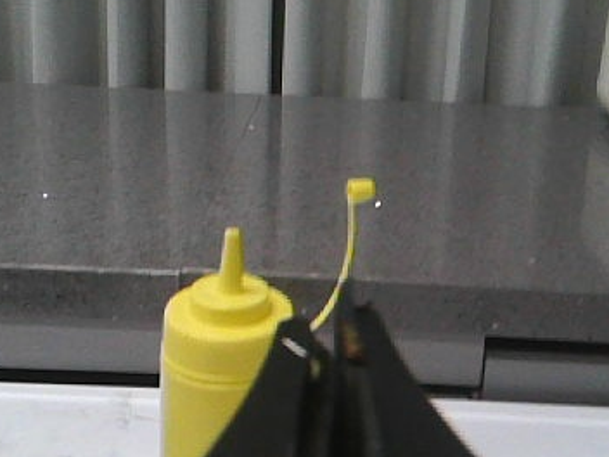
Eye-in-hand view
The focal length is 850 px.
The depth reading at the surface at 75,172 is 82.5 cm.
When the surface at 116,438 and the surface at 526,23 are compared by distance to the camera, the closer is the surface at 116,438.
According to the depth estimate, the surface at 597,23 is 118.8 cm from the camera.
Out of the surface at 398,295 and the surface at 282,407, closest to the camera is the surface at 282,407.
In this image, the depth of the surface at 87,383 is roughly 68.0 cm.
